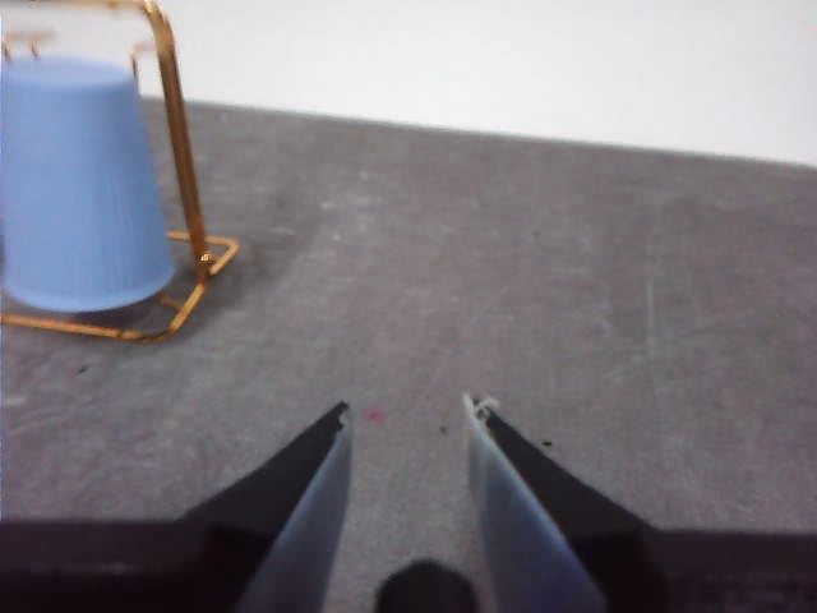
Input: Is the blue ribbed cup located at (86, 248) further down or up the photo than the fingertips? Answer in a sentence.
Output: The blue ribbed cup located at (86, 248) is further up in the photo.
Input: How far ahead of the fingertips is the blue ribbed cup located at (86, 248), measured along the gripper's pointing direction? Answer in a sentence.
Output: The approach-axis offset between the TCP and the blue ribbed cup located at (86, 248) is 15.3 centimeters.
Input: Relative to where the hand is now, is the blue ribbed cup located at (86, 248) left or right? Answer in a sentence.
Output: To line up with the blue ribbed cup located at (86, 248), the gripper must shift left.
